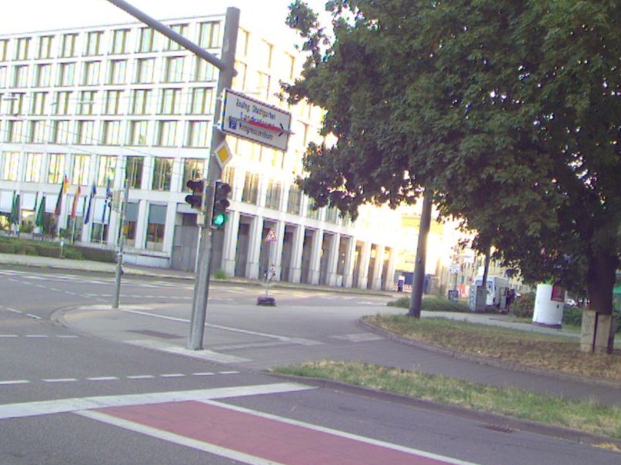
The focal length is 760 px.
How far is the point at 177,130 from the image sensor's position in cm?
7207

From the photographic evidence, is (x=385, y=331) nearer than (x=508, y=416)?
No

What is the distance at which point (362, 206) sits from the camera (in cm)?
1869

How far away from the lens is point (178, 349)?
14.6m

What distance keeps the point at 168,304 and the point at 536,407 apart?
16.3m

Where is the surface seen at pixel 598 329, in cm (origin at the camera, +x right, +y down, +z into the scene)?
(733, 237, 1902)

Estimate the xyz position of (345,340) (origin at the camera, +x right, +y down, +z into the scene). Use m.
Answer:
(0.88, 2.62, 18.99)

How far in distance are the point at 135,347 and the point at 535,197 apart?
7896mm

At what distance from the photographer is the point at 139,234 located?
73352 mm

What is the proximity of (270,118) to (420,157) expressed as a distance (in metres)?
3.10

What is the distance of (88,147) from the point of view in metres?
78.4

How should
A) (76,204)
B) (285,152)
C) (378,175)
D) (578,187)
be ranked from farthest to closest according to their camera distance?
(76,204)
(578,187)
(378,175)
(285,152)

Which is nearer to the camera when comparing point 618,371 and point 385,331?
point 618,371

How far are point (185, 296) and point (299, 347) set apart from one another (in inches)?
570

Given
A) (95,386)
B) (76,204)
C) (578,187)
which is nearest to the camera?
(95,386)

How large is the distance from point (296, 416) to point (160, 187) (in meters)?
65.5

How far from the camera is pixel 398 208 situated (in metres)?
18.5

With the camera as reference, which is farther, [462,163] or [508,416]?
[462,163]

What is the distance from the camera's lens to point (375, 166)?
61.6 ft

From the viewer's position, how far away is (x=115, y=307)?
21.1m

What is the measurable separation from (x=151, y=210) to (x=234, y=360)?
6067 cm

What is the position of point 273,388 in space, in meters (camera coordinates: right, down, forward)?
(-0.56, 2.24, 11.19)

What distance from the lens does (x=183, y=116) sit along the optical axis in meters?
71.7
